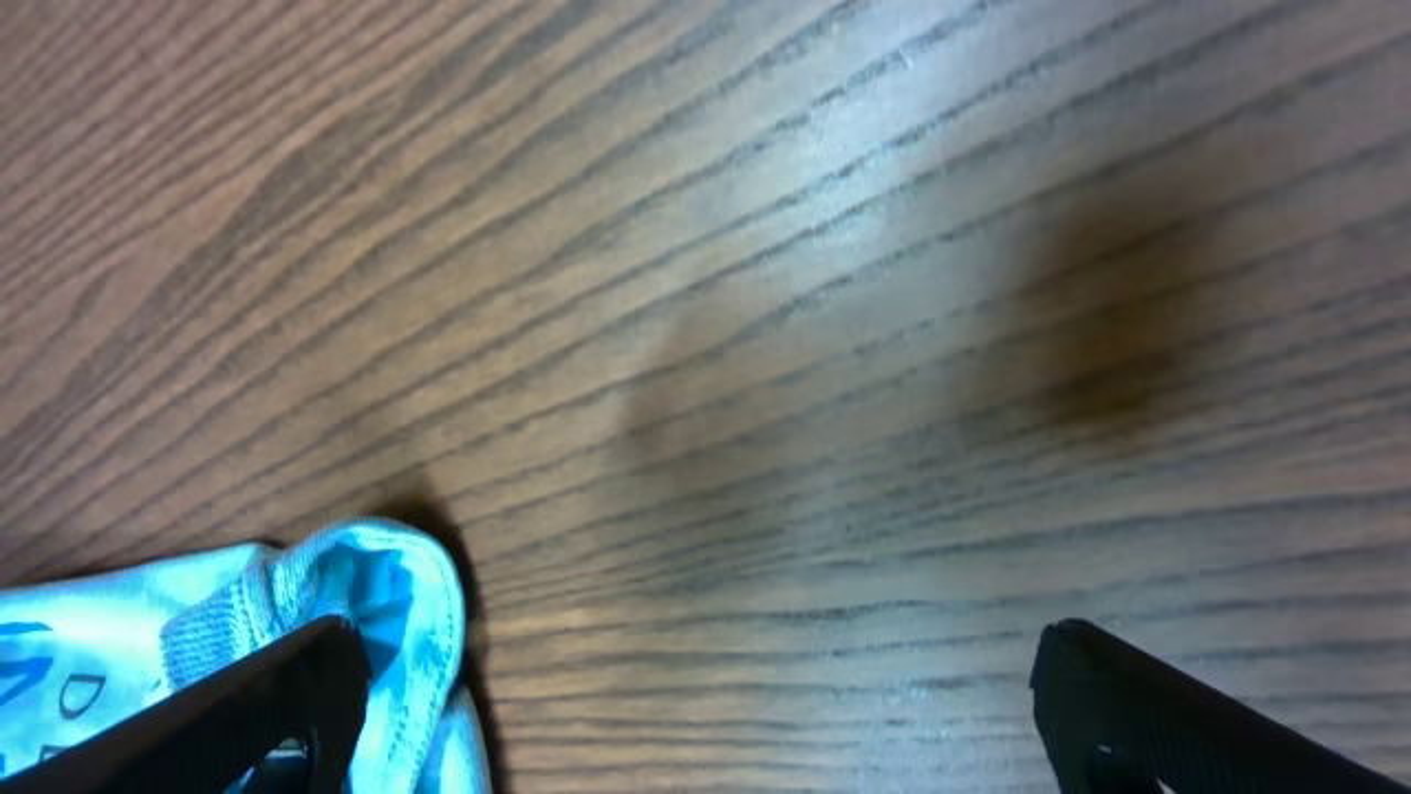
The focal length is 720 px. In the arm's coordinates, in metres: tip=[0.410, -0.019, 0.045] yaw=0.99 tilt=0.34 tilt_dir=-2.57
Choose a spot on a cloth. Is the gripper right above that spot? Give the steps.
Cloth: at (120, 636)
Where the gripper would land: (782, 497)
Offset right in the image ≈ -0.192 m
Offset up in the image ≈ -0.067 m
Image right, in the arm's axes = (cos(yaw), sin(yaw)) = (cos(0.99), sin(0.99)) = (0.549, 0.836)
Image up, in the arm's axes = (-sin(yaw), cos(yaw)) = (-0.836, 0.549)
Move = offset right · image right + offset up · image up = -0.192 · (0.549, 0.836) + (-0.067) · (-0.836, 0.549) = (-0.049, -0.197) m
New position = tip + move = (0.410, -0.019) + (-0.049, -0.197) = (0.361, -0.216) m
Length of the move = √((-0.049)² + (-0.197)²) = 0.203 m
Lined up (within 0.02 m)? 0.203 ≥ 0.02, so no
